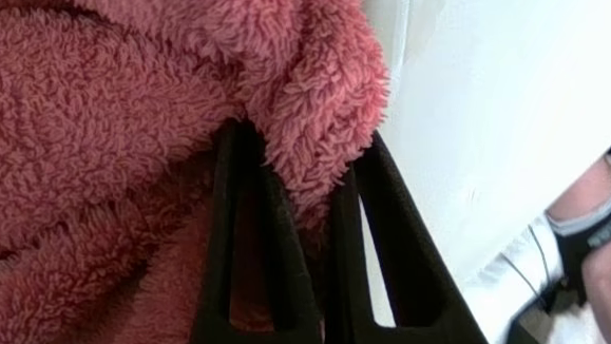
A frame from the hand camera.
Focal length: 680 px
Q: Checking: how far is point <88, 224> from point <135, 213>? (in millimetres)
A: 9 millimetres
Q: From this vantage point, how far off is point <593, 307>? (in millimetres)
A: 1275 millimetres
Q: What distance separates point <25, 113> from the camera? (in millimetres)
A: 113 millimetres
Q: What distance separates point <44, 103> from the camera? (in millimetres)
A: 113 millimetres
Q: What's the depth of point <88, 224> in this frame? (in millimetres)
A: 124 millimetres
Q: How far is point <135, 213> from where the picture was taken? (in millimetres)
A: 127 millimetres
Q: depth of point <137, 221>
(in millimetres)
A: 128 millimetres
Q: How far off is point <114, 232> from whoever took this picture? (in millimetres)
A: 126 millimetres
